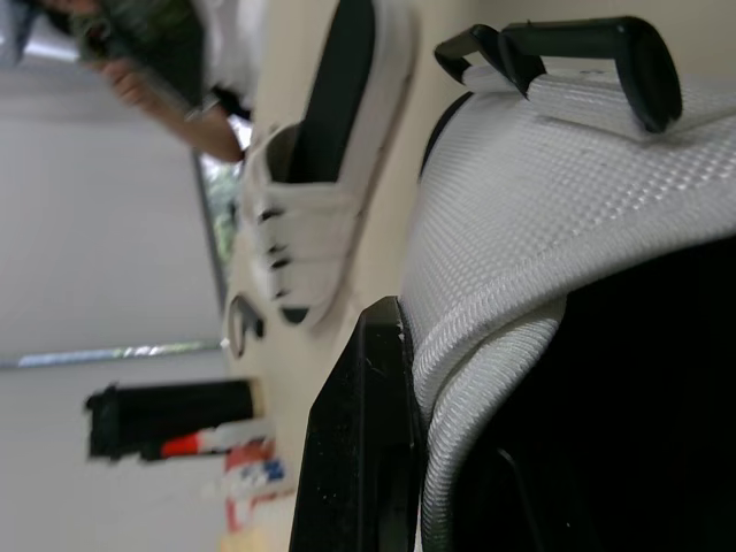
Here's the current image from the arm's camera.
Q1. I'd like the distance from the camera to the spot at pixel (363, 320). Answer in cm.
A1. Around 7.8 centimeters.

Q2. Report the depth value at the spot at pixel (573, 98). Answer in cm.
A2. About 6.6 centimeters.

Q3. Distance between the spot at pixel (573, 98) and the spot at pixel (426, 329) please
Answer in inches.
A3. I'd say 1.6 inches.

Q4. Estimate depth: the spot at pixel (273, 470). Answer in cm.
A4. About 40.7 centimeters from the camera.

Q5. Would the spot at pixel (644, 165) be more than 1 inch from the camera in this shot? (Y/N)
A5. Y

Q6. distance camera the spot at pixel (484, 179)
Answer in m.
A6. The spot at pixel (484, 179) sits about 0.080 meters away.

